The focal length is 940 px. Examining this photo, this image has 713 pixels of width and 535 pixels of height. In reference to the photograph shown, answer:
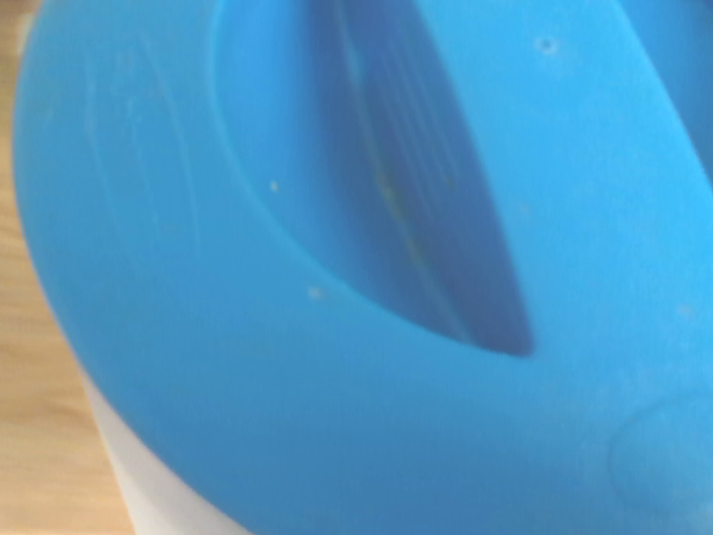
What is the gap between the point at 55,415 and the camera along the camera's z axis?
485 millimetres

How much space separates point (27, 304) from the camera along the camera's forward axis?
0.51 meters

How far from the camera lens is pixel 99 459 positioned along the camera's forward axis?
1.573 ft

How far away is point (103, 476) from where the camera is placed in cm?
47.5

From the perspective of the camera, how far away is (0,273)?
0.52 metres

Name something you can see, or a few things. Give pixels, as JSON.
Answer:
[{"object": "blue lid", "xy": [431, 250]}]

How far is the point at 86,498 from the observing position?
1.537 ft
